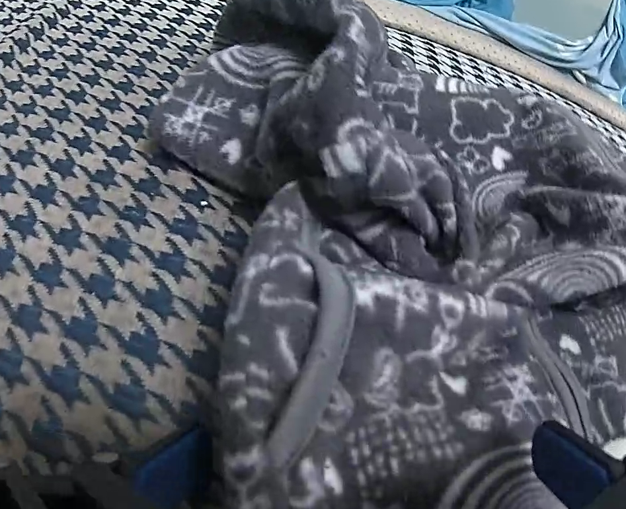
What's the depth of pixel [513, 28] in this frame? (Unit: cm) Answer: ~48.4 centimeters
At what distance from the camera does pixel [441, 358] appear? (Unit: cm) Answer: ~14.0 centimeters
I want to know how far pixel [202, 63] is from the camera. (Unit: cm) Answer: ~24.0 centimeters
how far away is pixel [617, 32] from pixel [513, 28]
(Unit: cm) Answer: ~14.3 centimeters
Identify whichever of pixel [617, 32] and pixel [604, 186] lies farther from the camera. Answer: pixel [617, 32]
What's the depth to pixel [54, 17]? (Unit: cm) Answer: ~32.6 centimeters
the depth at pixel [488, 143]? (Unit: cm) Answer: ~25.6 centimeters
